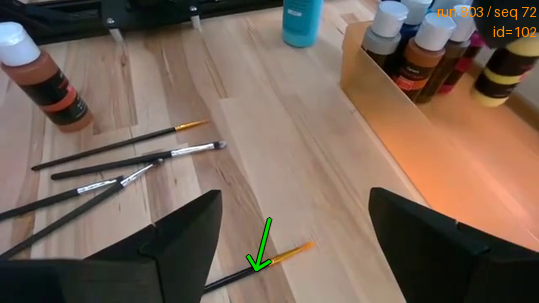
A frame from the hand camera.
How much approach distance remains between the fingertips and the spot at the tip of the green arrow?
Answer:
6.5 cm
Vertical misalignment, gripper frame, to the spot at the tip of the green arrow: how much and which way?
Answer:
10.0 cm down
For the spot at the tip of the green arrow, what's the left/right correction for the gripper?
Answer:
2.5 cm to the left
